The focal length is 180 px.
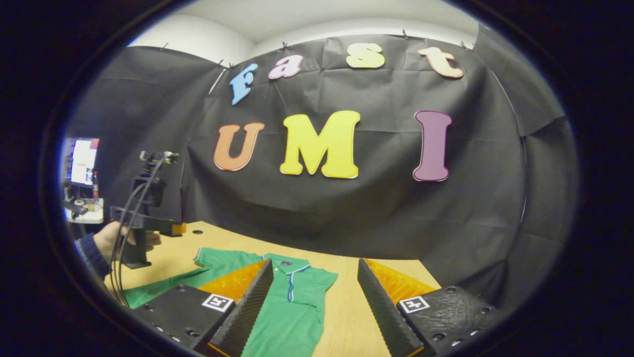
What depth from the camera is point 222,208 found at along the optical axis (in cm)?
85.7

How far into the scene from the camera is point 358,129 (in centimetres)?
64.2

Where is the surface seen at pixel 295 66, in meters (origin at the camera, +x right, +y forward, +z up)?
(-0.121, 0.784, 0.728)

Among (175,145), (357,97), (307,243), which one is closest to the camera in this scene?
(357,97)

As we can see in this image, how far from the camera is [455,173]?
49.4 cm

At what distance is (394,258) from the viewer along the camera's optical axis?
1.957 feet

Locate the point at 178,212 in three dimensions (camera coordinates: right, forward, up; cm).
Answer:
(-88.8, 81.7, -23.0)

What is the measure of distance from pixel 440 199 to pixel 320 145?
1.784 ft

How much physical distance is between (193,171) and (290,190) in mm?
721

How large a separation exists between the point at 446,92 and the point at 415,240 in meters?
0.731

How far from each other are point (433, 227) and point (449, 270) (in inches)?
9.63

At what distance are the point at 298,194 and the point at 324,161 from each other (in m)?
0.194

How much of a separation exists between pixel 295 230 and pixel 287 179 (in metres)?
0.266

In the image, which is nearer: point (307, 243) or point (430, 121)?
point (430, 121)

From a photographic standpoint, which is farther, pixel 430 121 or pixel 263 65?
pixel 263 65

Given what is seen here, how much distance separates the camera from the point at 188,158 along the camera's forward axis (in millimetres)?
897

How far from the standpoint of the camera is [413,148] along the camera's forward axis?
21.69 inches

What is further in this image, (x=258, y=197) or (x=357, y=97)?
(x=258, y=197)

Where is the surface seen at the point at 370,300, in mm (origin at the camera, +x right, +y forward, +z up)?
(40, 92, -102)

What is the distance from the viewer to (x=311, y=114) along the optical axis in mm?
728

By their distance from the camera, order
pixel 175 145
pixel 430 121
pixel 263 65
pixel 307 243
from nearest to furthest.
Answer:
pixel 430 121, pixel 307 243, pixel 175 145, pixel 263 65

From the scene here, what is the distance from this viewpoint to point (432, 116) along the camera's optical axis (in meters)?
0.514

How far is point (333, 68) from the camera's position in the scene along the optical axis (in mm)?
700
